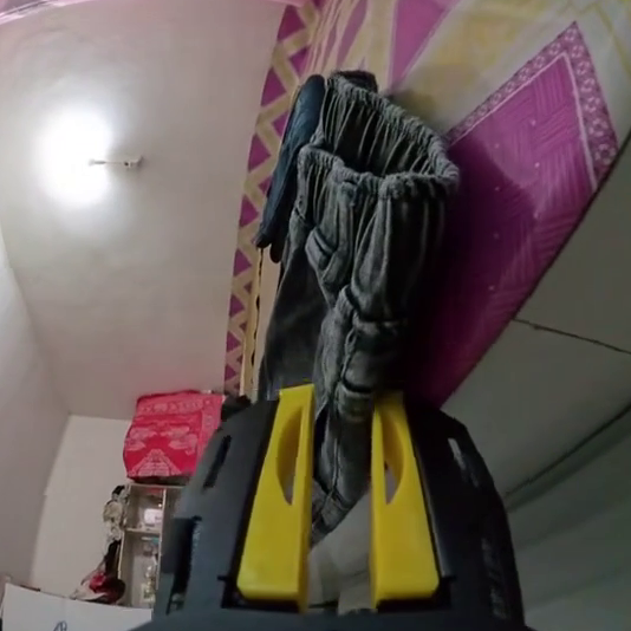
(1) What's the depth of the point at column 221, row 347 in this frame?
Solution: 272.7 cm.
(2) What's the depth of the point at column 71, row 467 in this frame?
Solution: 271.0 cm.
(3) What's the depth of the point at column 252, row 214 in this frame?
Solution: 202.0 cm.
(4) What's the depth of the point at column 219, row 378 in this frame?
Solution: 295.8 cm.
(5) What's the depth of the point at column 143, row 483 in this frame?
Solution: 257.0 cm.
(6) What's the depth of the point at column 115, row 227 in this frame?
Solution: 198.3 cm.
